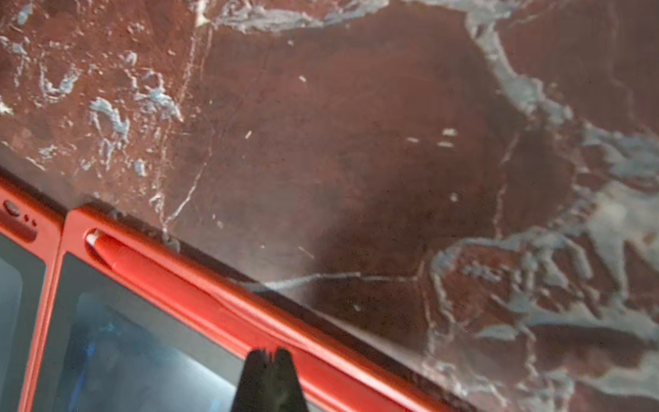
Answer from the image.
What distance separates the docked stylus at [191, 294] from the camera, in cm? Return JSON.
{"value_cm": 12.0}
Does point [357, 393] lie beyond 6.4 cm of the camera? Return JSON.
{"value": true}
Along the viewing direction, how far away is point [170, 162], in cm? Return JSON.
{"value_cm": 11.6}
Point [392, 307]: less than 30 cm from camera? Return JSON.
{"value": true}
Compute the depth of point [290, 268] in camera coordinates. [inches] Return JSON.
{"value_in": 4.5}
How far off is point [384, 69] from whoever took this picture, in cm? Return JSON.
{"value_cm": 9.9}
